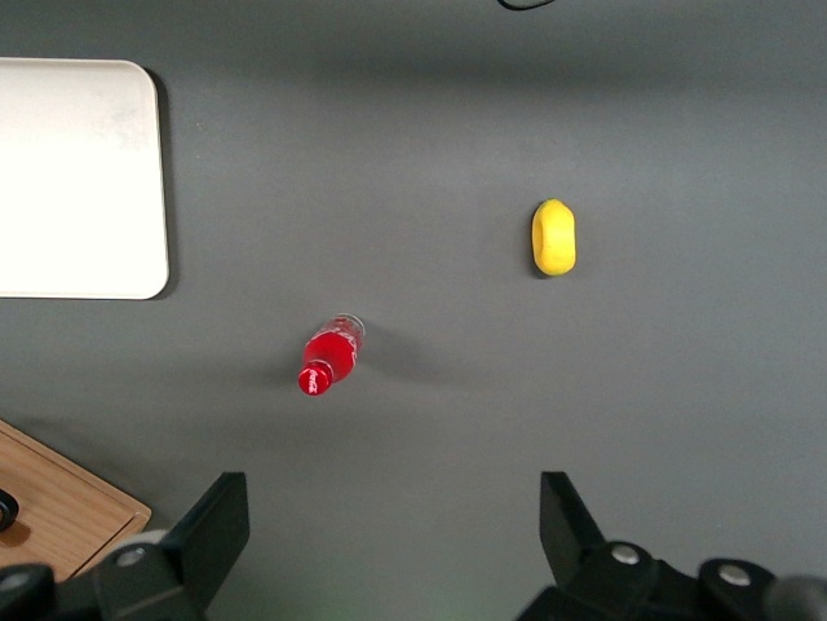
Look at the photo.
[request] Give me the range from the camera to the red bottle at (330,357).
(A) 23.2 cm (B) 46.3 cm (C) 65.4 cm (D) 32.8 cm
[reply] B
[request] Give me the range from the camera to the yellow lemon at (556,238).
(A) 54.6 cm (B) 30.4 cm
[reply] A
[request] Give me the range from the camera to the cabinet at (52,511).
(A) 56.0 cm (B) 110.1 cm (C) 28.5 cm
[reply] A
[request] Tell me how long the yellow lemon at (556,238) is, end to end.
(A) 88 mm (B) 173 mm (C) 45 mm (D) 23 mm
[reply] A
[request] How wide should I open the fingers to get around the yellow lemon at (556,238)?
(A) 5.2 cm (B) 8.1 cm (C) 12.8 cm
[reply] A
